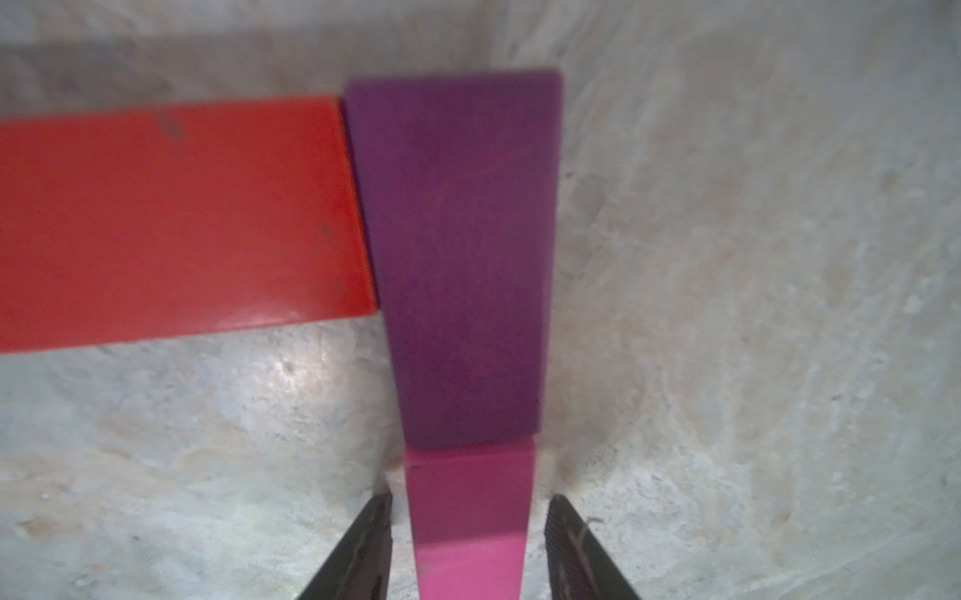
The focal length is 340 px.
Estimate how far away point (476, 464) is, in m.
0.07
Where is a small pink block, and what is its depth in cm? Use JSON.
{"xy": [468, 484], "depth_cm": 7.4}
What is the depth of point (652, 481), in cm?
10.5
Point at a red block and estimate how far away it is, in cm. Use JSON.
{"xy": [181, 217], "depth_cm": 4.7}
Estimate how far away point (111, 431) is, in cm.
8.0
